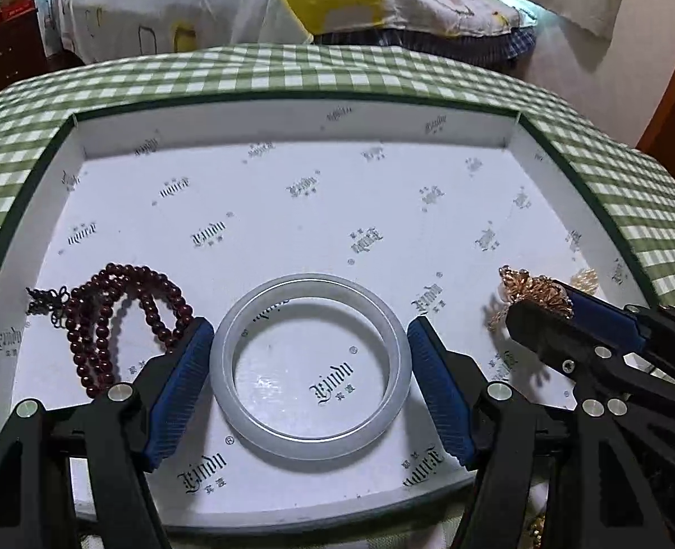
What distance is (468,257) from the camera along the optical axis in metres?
0.18

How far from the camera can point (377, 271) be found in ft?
0.53

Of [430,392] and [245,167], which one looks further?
[245,167]

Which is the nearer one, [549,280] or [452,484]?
[452,484]

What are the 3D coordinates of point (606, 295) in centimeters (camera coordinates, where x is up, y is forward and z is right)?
(-1.9, 17.4, 17.5)

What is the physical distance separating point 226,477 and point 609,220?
9.59 inches

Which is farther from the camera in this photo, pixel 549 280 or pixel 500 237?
pixel 500 237

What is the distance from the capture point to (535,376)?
5.53 inches

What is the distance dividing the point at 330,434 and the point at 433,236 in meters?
0.12

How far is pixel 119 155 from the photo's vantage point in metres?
0.18

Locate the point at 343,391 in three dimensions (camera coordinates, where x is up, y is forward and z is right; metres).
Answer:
(-0.045, 0.128, 0.003)

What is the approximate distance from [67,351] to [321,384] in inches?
4.32

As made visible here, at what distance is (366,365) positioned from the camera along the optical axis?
13.5 centimetres

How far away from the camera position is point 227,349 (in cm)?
11.8

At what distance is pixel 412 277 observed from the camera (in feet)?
0.54

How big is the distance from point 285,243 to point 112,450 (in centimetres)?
12.3

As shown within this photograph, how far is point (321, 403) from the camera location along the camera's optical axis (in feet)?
0.41
